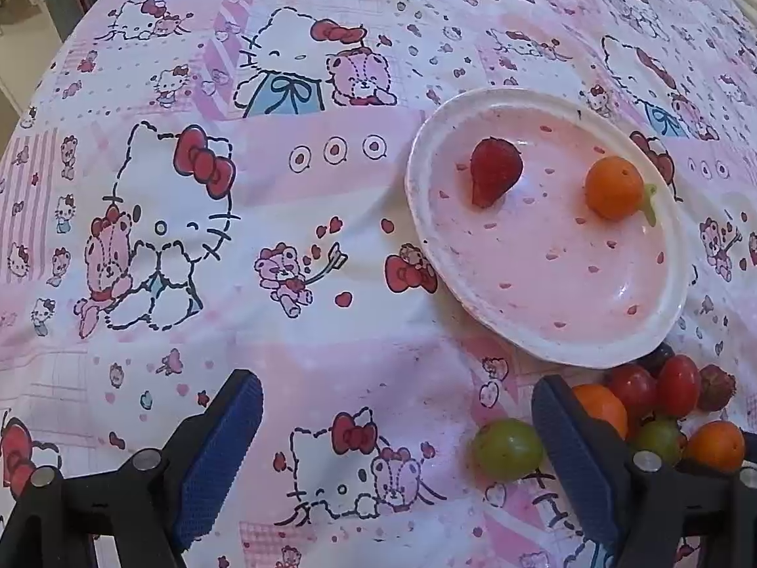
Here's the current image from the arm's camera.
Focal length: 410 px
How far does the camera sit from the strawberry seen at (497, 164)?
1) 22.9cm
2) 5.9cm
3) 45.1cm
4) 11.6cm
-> 1)
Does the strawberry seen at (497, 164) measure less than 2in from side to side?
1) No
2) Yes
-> 2)
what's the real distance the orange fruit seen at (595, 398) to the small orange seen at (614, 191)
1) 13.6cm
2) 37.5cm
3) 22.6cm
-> 1)
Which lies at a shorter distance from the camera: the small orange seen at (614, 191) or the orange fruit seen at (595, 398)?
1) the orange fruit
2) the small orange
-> 1)
